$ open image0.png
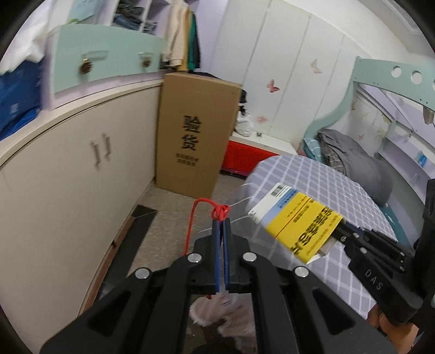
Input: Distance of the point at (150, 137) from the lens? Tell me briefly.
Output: The camera is 91.5cm from the point at (150, 137).
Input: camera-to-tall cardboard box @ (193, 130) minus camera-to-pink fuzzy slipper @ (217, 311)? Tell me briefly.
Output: That's about 66.4cm.
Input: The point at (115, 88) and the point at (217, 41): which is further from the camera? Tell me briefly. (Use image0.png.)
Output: My answer is the point at (217, 41).
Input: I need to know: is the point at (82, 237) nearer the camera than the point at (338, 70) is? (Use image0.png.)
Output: Yes.
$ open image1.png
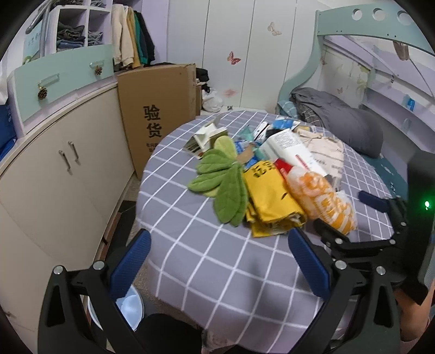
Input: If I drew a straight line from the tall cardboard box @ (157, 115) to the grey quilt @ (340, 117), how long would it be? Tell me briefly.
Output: ~128.1cm
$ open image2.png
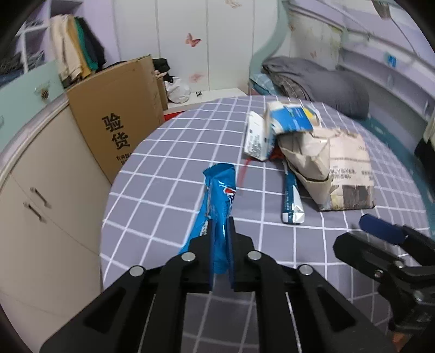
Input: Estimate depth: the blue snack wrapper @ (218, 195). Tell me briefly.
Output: 13.1cm, roughly.
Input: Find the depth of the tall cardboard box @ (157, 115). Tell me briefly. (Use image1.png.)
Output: The tall cardboard box @ (157, 115) sits about 90.1cm away.
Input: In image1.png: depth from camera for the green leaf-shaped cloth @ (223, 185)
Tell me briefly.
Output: Close to 20.8cm.
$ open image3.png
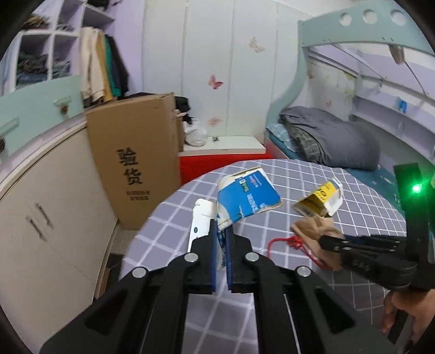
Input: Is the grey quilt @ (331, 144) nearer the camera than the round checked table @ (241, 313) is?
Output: No.
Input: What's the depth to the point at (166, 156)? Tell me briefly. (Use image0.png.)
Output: Estimated at 105.6cm.
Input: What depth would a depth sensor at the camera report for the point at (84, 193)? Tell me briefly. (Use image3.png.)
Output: That's 64.3cm.
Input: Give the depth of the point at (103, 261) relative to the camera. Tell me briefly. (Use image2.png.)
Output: It's about 12.6cm away.
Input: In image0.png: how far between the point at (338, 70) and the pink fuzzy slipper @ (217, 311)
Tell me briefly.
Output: Close to 195.7cm.
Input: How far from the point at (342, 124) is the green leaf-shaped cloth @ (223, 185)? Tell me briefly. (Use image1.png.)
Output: roughly 124.0cm
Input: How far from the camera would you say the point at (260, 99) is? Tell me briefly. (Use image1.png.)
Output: The point at (260, 99) sits about 150.6cm away.
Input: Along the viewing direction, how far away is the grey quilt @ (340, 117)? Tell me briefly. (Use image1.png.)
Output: The grey quilt @ (340, 117) sits about 94.5cm away.
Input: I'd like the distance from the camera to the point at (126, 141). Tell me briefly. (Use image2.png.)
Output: Estimated at 80.1cm.
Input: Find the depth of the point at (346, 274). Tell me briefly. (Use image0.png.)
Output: That's 18.5cm.
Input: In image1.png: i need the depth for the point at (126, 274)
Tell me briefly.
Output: It's 7.0cm away.
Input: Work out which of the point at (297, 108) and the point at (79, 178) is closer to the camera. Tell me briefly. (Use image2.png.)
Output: The point at (297, 108) is closest.
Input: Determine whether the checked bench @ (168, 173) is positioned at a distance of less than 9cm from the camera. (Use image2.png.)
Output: No.
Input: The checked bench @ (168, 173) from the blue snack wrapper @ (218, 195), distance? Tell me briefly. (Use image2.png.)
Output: About 10.0cm apart.
